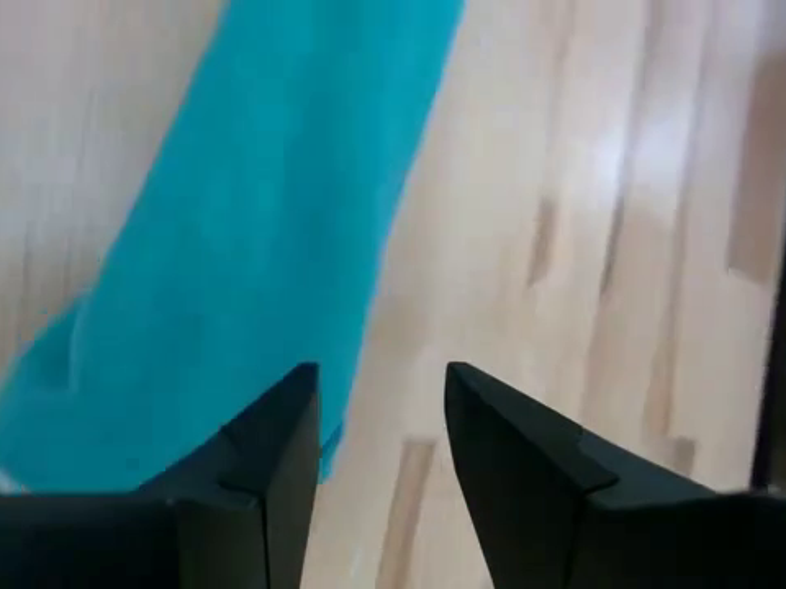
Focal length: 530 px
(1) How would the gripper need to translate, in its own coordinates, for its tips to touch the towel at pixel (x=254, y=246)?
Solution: 3.8 cm left, 1.3 cm up, 7.0 cm forward
